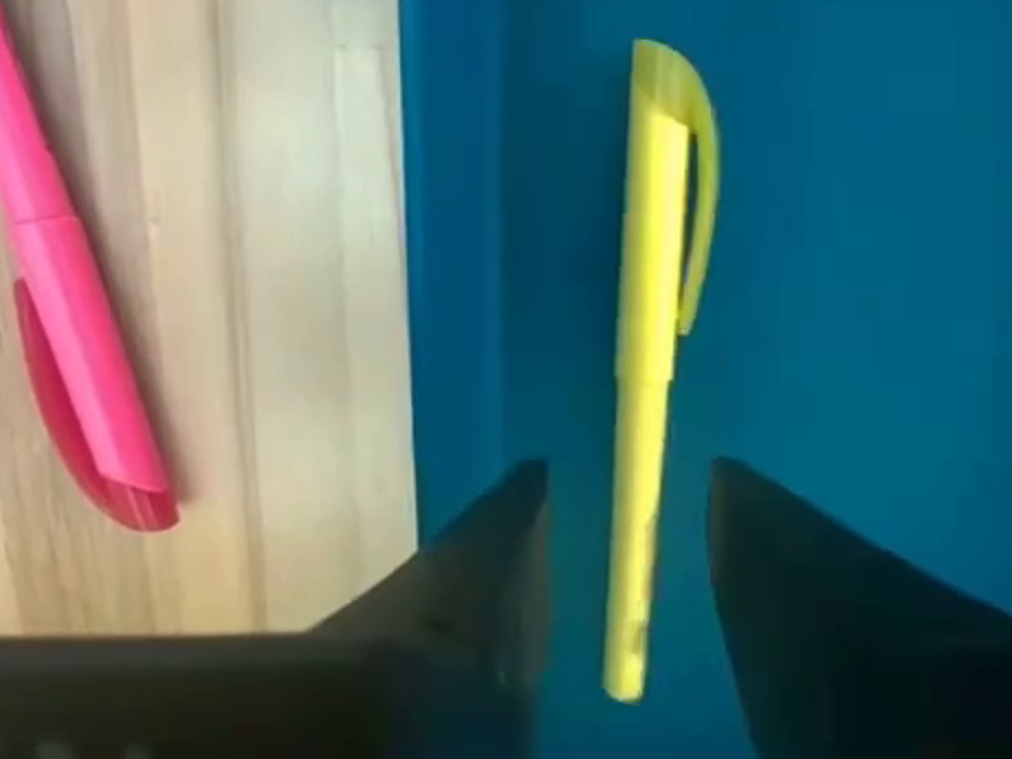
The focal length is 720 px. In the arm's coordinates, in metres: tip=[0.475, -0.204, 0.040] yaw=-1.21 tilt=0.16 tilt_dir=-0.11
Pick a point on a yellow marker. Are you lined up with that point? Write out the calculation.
Yellow marker: pixel (647, 364)
Going straight down, the gripper lands at: (595, 408)
Error right in the image: about 0.009 m
Error up in the image: about 0.013 m
Image right, in the arm's axes = (cos(yaw), sin(yaw)) = (cos(-1.21), sin(-1.21)) = (0.353, -0.936)
Image up, in the arm's axes = (-sin(yaw), cos(yaw)) = (0.936, 0.353)
Move = error right * image right + error up * image up = 0.009 * (0.353, -0.936) + 0.013 * (0.936, 0.353) = (0.015, -0.004) m
New position = tip + move = (0.475, -0.204) + (0.015, -0.004) = (0.490, -0.208) m
Length of the move = sqrt(0.015^2 + (-0.004)^2) = 0.016 m
Lined up (within 0.02 m)? 0.016 < 0.02, so yes
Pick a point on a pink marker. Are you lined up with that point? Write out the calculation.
Pink marker: pixel (60, 298)
Going straight down, the gripper lands at: (595, 408)
Error right in the image: about -0.102 m
Error up in the image: about 0.026 m
Image right, in the arm's axes = (cos(yaw), sin(yaw)) = (cos(-1.21), sin(-1.21)) = (0.353, -0.936)
Image up, in the arm's axes = (-sin(yaw), cos(yaw)) = (0.936, 0.353)
Move = error right * image right + error up * image up = -0.102 * (0.353, -0.936) + 0.026 * (0.936, 0.353) = (-0.012, 0.105) m
New position = tip + move = (0.475, -0.204) + (-0.012, 0.105) = (0.463, -0.099) m
Length of the move = sqrt((-0.012)^2 + 0.105^2) = 0.106 m
Lined up (within 0.02 m)? 0.106 >= 0.02, so no
